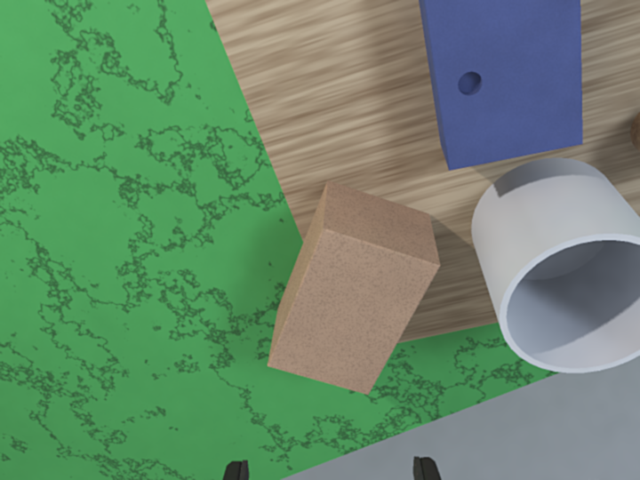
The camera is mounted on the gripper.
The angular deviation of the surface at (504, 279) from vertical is 0°.
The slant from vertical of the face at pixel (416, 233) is 0°.
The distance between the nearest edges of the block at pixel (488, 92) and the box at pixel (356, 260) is 0.04 m.
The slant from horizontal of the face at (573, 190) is 90°.
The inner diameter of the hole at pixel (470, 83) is 0.01 m.
